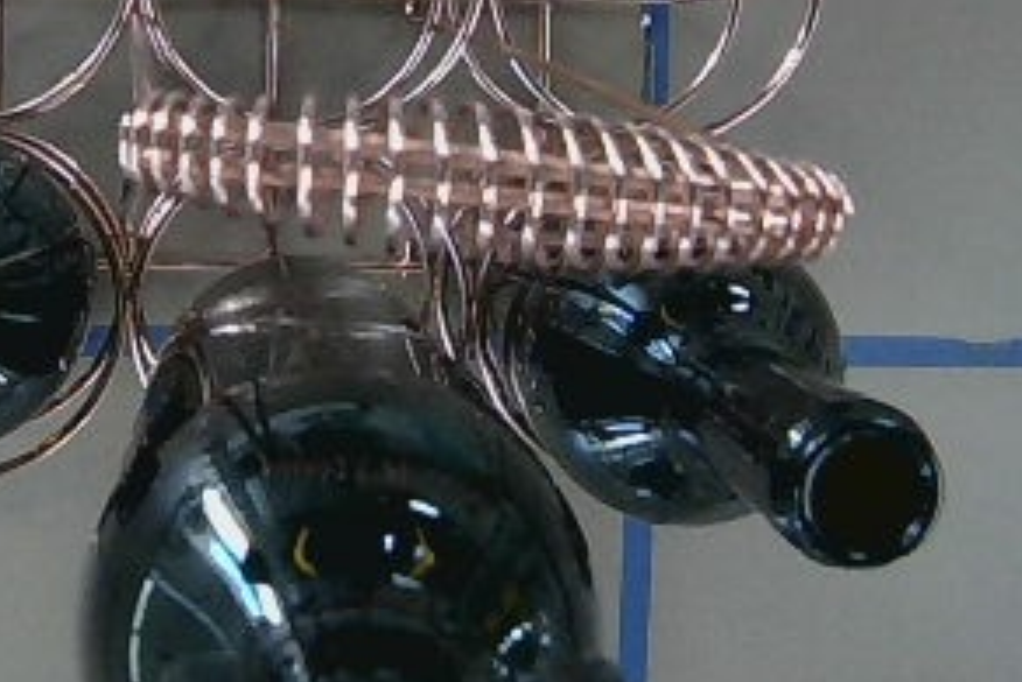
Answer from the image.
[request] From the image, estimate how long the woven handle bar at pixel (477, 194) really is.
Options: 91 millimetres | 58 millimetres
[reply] 91 millimetres
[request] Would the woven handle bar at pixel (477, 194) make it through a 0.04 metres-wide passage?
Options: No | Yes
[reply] Yes
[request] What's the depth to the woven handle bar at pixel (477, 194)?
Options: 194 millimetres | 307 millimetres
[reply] 194 millimetres
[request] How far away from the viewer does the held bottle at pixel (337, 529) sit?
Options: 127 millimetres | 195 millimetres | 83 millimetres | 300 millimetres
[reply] 195 millimetres
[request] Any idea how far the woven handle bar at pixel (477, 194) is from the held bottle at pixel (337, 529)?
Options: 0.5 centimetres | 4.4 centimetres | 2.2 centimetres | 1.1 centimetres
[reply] 4.4 centimetres
